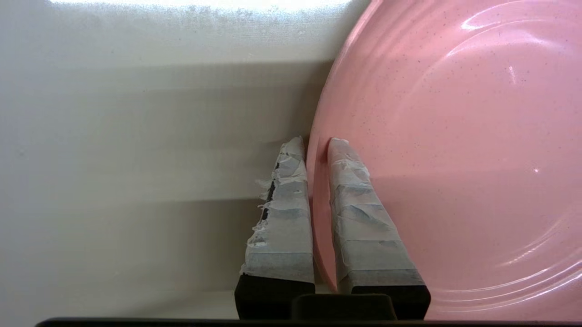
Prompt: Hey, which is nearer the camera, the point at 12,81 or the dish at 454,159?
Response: the point at 12,81

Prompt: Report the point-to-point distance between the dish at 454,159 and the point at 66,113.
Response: roughly 190 millimetres

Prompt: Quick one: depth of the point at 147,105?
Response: roughly 122 millimetres

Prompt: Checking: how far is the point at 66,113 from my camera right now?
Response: roughly 121 millimetres

